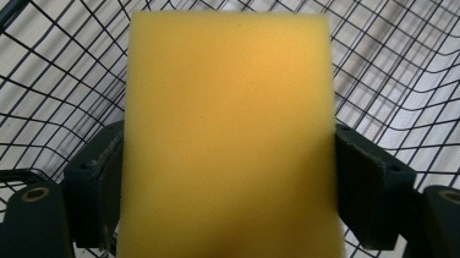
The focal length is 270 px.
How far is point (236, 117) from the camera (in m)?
0.079
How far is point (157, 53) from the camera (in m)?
0.080
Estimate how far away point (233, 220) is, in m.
0.076
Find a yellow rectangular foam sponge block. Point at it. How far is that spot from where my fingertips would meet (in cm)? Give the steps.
Where the fingertips would meet: at (223, 136), depth ~ 11.4 cm
Yellow rectangular foam sponge block: at (228, 184), depth ~ 7.7 cm
Ahead = object depth - fingertip depth = 7.7 - 11.4 = -3.7 cm
Right of the fingertips ~ -0.2 cm
Down from the fingertips ~ 1.1 cm
Total distance = sqrt(ahead**2 + right**2 + down**2) = sqrt((-3.7)**2 + (-0.2)**2 + 1.1**2) = 3.9 cm
